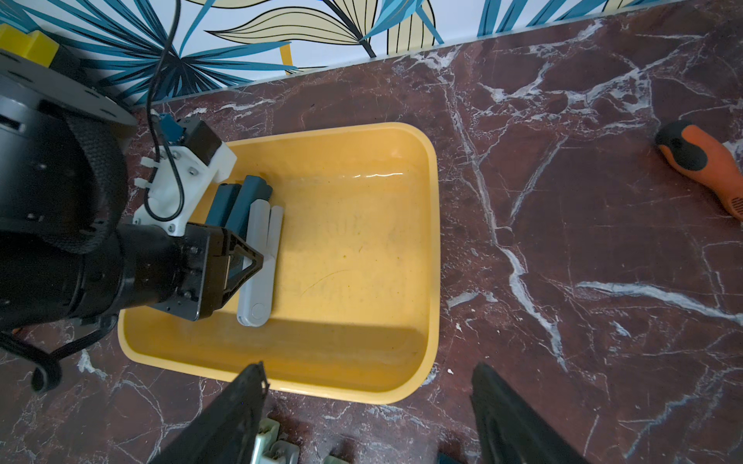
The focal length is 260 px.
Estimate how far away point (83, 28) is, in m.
0.444
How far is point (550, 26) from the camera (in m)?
0.358
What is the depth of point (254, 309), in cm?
30.4
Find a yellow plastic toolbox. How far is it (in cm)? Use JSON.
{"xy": [346, 340], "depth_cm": 28.9}
